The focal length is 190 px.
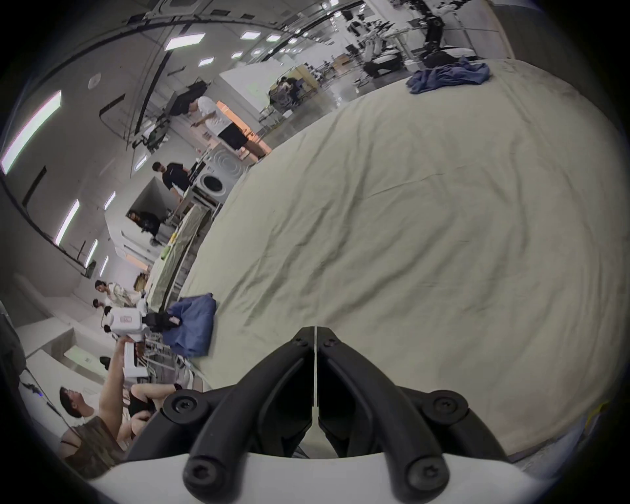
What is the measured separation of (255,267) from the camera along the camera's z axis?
412 millimetres

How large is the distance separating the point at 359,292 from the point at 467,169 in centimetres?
25.4

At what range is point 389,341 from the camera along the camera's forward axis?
0.177 meters

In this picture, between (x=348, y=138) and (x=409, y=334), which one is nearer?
(x=409, y=334)

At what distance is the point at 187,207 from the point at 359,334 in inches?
151.20

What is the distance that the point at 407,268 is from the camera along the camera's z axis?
206 mm

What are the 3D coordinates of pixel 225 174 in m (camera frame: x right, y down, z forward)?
(-1.342, -1.179, 2.466)

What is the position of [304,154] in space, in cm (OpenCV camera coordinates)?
(-3.9, -36.3, 62.6)

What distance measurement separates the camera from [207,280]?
0.579 m

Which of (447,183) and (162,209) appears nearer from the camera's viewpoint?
(447,183)

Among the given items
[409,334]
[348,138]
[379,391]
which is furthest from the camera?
[348,138]

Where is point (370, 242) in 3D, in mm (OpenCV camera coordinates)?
(80, -14, 259)

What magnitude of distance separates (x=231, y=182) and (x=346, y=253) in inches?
111.17

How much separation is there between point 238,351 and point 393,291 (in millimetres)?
298

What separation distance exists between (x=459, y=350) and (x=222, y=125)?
9.832 ft

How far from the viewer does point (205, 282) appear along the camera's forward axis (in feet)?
1.922

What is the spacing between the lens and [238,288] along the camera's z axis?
416 mm

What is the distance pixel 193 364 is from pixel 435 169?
2.302ft

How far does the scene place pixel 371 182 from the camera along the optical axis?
32.1 cm

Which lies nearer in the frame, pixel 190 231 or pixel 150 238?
pixel 190 231

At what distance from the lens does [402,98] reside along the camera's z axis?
44.2cm

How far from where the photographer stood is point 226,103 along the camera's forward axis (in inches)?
197.53

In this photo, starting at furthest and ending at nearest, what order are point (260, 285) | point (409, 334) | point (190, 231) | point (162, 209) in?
point (162, 209), point (190, 231), point (260, 285), point (409, 334)
